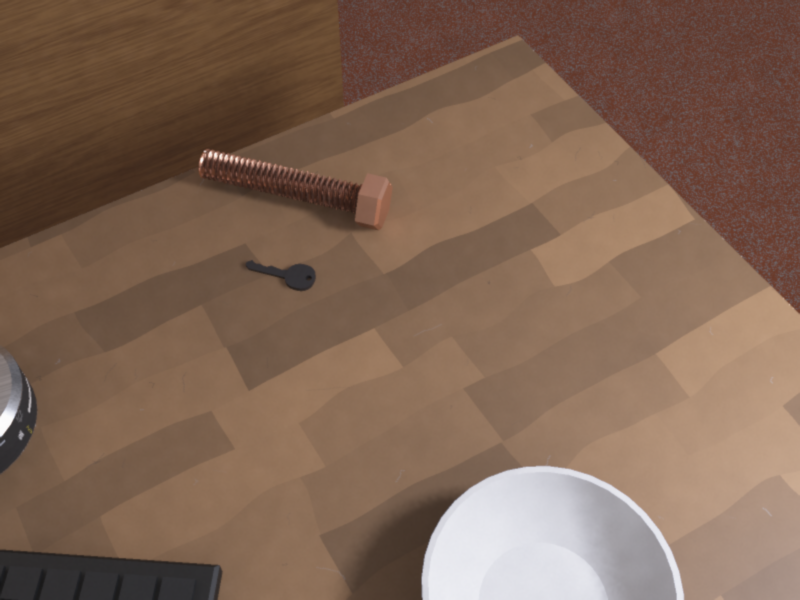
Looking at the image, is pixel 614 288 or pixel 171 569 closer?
pixel 171 569

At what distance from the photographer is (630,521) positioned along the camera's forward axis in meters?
0.468

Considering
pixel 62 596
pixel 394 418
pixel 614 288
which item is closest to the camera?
pixel 62 596

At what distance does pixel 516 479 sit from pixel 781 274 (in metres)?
1.357

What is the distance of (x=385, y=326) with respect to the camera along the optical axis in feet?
1.857

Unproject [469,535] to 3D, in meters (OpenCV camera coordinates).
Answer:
(0.035, 0.118, 0.475)

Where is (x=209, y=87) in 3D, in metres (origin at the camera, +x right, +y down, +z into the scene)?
(-0.207, -0.231, 1.027)

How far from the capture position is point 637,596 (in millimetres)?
461

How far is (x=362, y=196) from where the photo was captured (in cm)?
58.4

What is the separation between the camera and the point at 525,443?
522mm

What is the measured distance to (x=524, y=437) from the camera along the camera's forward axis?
0.524 meters

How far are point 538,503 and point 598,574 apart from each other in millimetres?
45

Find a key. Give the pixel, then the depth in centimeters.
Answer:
(290, 275), 58.3 centimeters

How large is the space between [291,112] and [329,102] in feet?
0.168

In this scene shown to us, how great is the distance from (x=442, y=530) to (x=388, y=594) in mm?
47

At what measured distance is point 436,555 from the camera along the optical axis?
1.494ft

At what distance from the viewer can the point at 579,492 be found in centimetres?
47.8

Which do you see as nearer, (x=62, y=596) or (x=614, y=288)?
(x=62, y=596)
